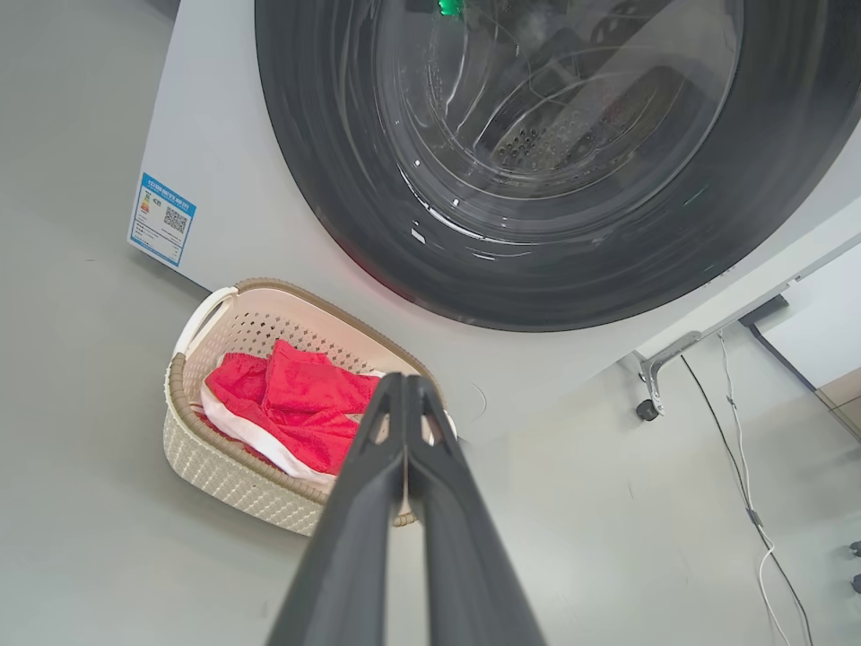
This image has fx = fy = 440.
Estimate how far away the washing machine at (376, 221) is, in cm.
46.7
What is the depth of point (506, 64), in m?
0.396
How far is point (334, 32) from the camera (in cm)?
35.1
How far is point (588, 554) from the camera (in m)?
0.759
